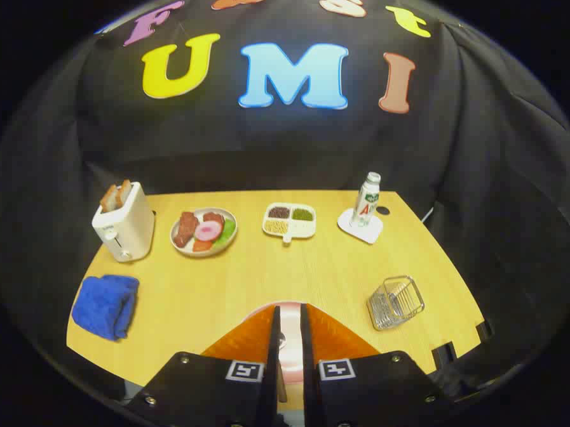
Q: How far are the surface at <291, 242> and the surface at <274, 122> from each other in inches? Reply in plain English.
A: The real-world distance between the surface at <291, 242> and the surface at <274, 122> is approximately 17.2 inches.
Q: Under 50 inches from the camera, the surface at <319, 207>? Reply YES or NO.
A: YES.
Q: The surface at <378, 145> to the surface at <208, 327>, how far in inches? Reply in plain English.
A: The real-world distance between the surface at <378, 145> and the surface at <208, 327> is approximately 32.4 inches.
